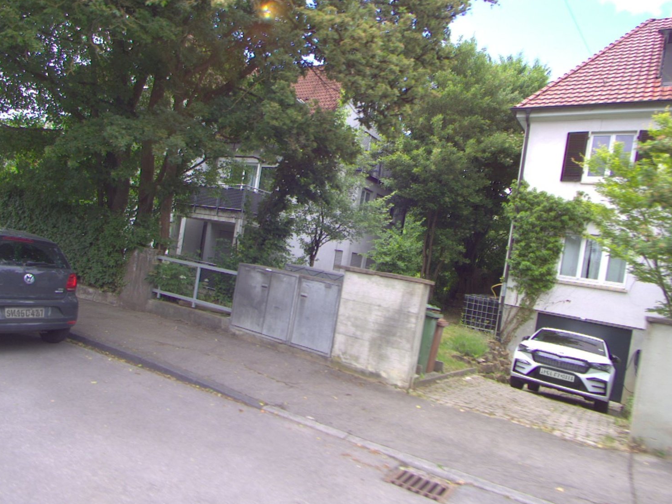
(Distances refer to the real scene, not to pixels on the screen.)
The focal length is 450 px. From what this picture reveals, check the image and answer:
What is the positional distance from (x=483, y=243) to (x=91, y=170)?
966 inches

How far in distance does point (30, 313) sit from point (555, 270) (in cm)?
1382

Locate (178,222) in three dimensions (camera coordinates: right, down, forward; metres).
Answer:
(-6.28, -1.15, 17.61)

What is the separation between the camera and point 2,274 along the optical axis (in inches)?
196

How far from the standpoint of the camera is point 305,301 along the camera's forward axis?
689 centimetres

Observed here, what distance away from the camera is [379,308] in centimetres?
631

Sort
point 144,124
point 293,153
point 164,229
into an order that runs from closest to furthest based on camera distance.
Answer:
point 144,124, point 293,153, point 164,229

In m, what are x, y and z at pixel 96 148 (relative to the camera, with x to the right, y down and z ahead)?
(-3.87, -1.60, 7.11)

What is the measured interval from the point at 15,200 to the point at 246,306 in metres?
7.33

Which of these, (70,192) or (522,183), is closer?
(70,192)

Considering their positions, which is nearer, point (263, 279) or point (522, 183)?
point (263, 279)

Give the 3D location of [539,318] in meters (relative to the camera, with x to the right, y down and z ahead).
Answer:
(6.43, 2.04, 14.39)

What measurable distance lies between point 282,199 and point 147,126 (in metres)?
3.83

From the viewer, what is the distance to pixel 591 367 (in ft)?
29.0

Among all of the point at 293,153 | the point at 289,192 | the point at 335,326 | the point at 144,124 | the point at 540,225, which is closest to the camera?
the point at 335,326

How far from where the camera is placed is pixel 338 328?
6.57 m

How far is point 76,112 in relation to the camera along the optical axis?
29.6 feet

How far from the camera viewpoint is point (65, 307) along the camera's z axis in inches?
221

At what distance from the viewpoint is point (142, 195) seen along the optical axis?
378 inches

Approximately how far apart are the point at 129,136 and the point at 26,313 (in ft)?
10.1

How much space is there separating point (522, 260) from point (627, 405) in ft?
15.7

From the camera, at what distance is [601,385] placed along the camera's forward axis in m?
8.73

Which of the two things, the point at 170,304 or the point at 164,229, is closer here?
the point at 170,304
